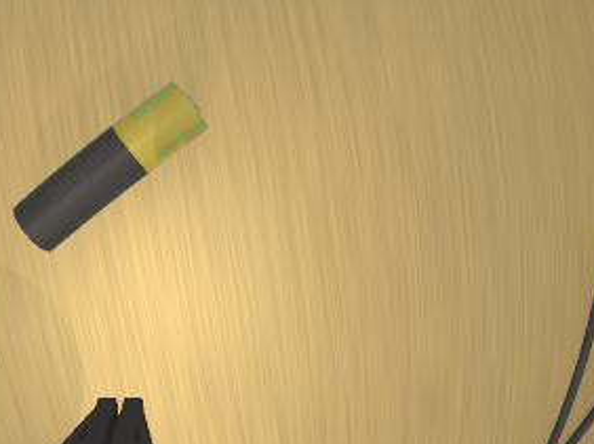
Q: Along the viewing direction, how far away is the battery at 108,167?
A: 16cm
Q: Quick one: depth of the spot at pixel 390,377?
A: 20cm
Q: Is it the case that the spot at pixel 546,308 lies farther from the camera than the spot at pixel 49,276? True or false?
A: true
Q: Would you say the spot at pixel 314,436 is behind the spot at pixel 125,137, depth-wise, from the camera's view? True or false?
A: true
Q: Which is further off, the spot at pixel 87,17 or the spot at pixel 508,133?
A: the spot at pixel 508,133
